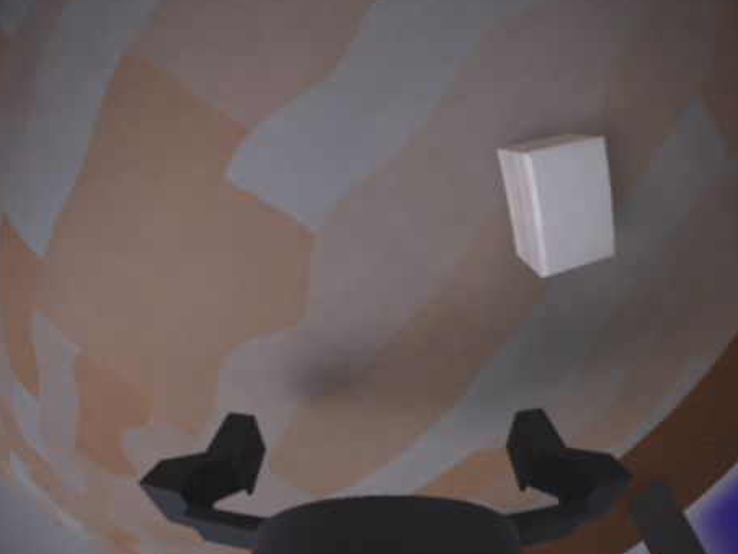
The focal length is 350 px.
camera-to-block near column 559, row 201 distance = 3.6 inches.
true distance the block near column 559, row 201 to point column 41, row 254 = 9.1 inches.
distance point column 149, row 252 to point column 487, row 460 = 7.9 inches.
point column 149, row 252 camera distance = 5.0 inches.
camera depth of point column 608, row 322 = 5.4 inches.
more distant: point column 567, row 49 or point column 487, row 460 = Point column 487, row 460.
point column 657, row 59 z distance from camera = 3.5 inches.
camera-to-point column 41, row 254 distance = 5.0 inches.
